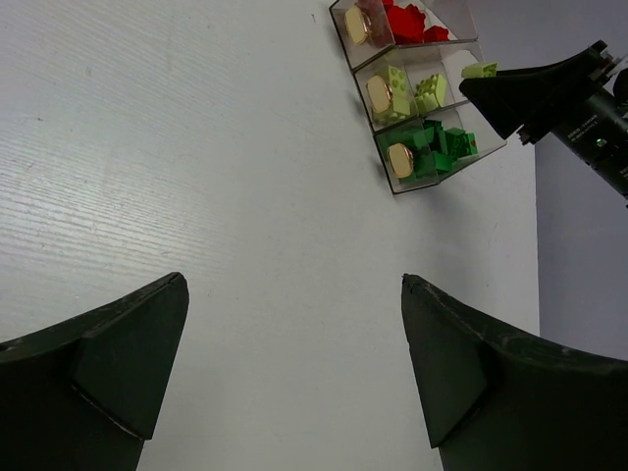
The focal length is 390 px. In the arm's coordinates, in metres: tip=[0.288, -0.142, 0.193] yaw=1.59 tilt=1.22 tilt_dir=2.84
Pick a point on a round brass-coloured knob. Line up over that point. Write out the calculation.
Round brass-coloured knob: at (399, 156)
Spot straight below the gripper: (141, 300)
Gap right in the picture ≈ 0.251 m
Gap up in the picture ≈ 0.171 m
Picture right, in the arm's axes = (cos(yaw), sin(yaw)) = (cos(1.59), sin(1.59)) = (-0.019, 1.000)
Picture up, in the arm's axes = (-sin(yaw), cos(yaw)) = (-1.000, -0.019)
Move = gap right × picture right + gap up × picture up = 0.251 × (-0.019, 1.000) + 0.171 × (-1.000, -0.019) = (-0.176, 0.248) m
Goal = tip + move = (0.288, -0.142) + (-0.176, 0.248) = (0.112, 0.106) m
Length of the move = √((-0.176)² + 0.248²) = 0.304 m
Lined up before moving (within 0.02 m)? 0.304 ≥ 0.02, so no
